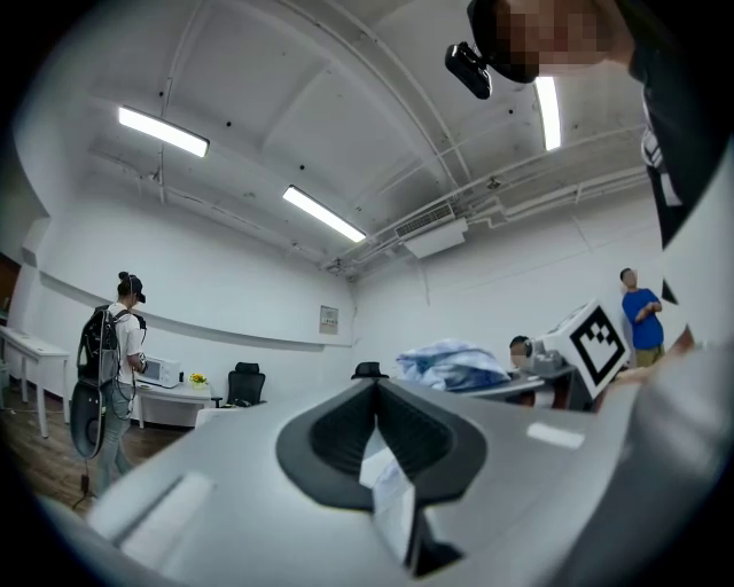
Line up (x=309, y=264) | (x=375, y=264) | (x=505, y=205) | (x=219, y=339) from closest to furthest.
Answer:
(x=219, y=339) → (x=505, y=205) → (x=309, y=264) → (x=375, y=264)

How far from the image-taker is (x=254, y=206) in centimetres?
222.9

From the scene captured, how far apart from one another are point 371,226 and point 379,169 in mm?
1097

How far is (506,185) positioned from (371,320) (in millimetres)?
3380

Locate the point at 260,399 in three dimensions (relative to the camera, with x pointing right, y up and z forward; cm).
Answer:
(-165.7, -160.9, 209.6)

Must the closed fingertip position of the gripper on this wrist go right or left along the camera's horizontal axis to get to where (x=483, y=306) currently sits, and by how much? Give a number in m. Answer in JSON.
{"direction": "right", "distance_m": 1.688}

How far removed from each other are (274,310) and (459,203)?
3.380 metres

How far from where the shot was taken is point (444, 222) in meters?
2.280

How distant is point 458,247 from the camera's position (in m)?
2.826

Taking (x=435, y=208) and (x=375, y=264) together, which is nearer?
(x=435, y=208)

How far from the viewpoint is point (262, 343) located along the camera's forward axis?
2.387 m

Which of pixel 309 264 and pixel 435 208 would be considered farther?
pixel 309 264

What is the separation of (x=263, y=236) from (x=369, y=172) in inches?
80.27

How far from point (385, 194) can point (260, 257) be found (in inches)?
90.48

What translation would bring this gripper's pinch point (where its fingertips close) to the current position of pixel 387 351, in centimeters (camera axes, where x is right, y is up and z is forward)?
(29.1, -104.3, 301.2)

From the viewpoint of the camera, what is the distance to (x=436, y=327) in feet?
8.864

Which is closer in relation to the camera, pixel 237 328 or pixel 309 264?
pixel 237 328

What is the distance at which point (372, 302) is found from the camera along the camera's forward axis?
3678 millimetres

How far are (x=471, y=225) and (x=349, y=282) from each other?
113.28 inches

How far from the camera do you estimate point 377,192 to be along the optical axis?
225.4 cm

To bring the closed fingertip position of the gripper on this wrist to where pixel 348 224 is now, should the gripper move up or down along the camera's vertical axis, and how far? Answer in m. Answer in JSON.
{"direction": "up", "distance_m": 0.956}

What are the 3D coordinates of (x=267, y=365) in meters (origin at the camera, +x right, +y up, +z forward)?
(-1.614, -1.132, 2.350)

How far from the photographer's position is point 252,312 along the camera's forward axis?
2.363 m

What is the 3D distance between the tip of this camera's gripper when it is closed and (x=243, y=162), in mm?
2526

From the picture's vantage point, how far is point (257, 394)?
185.8 cm

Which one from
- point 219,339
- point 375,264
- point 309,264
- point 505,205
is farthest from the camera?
point 375,264

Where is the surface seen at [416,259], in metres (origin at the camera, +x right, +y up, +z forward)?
(0.897, 0.654, 3.286)
